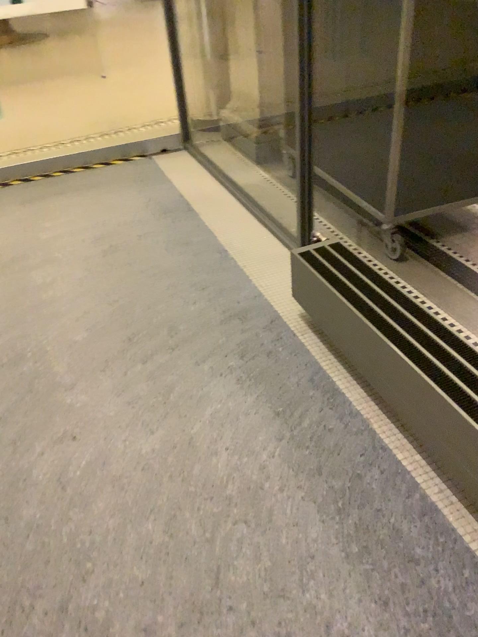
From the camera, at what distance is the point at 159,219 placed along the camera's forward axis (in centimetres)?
296

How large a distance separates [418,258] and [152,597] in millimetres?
1875

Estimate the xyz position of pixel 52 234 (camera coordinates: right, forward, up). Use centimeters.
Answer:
(-104, 294, 43)

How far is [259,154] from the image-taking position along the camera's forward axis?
142 inches

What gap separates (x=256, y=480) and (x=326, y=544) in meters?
0.26

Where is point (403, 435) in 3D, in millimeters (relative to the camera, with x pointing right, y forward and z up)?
(484, 1542, -362)

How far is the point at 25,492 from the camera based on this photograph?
1527mm

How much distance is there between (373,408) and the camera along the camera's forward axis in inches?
65.3

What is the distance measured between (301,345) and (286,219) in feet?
3.41

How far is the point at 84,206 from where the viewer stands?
10.6ft

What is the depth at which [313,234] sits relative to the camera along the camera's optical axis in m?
2.55

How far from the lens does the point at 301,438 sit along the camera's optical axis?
5.21 ft

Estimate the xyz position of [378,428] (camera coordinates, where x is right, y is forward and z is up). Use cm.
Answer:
(43, 160, -35)

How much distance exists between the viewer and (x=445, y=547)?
1.27m

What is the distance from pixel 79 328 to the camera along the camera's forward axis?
216 cm

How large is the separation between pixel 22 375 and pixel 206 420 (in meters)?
0.76

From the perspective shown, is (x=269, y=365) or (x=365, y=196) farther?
(x=365, y=196)

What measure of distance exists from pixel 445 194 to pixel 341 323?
1.08 m

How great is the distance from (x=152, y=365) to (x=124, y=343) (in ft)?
0.63

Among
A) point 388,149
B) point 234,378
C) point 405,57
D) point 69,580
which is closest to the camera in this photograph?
point 69,580

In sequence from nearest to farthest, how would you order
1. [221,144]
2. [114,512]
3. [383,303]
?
[114,512], [383,303], [221,144]

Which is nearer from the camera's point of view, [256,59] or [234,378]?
[234,378]

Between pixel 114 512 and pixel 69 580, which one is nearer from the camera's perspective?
pixel 69 580
